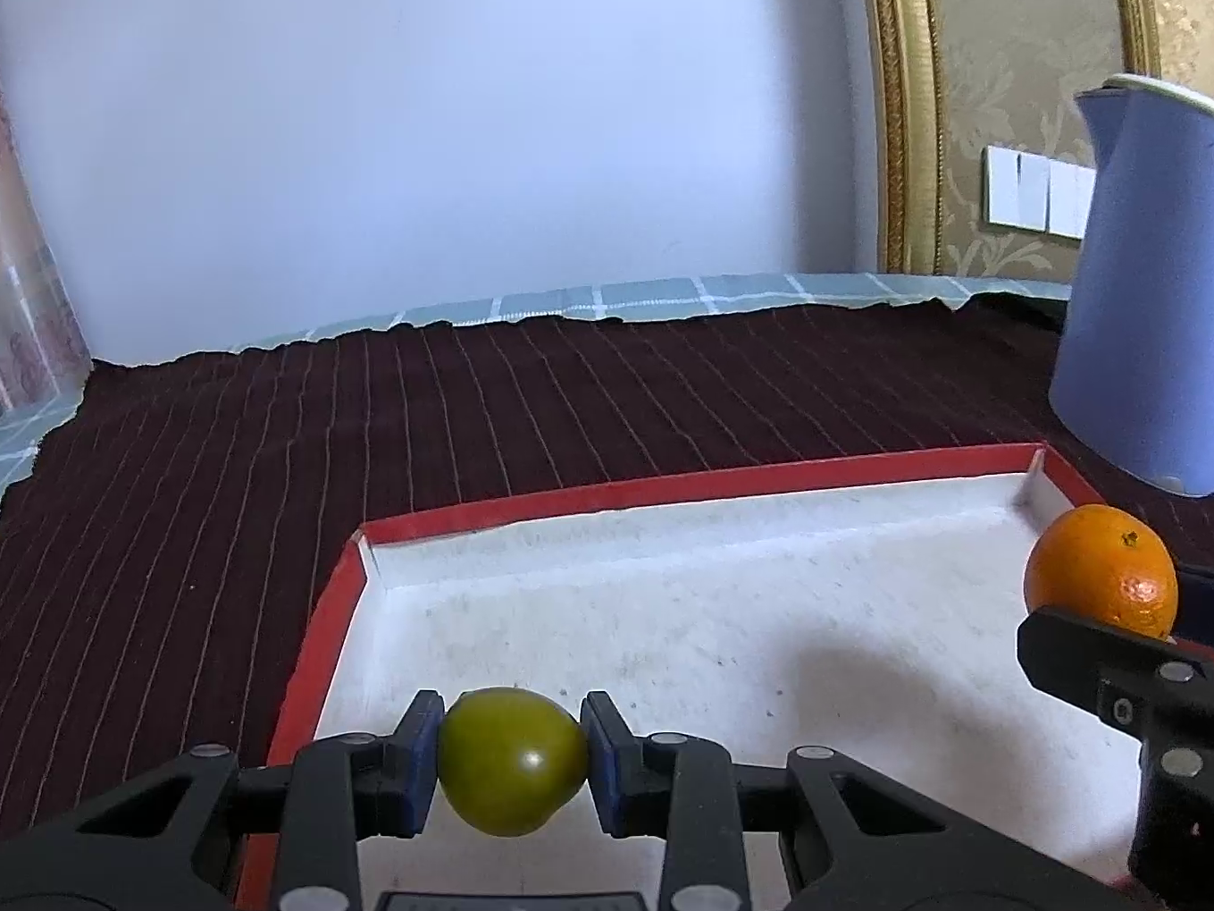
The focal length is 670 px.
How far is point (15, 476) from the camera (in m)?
0.480
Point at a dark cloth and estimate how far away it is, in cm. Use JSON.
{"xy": [128, 615], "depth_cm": 29.5}
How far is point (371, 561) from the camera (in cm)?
26.2
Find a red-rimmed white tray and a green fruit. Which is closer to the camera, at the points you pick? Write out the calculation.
Red-rimmed white tray: at (768, 611), depth ~ 23.7 cm
Green fruit: at (510, 748), depth ~ 12.3 cm
Depths: 12.3 < 23.7
Closer to the camera: green fruit
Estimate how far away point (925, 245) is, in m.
0.575
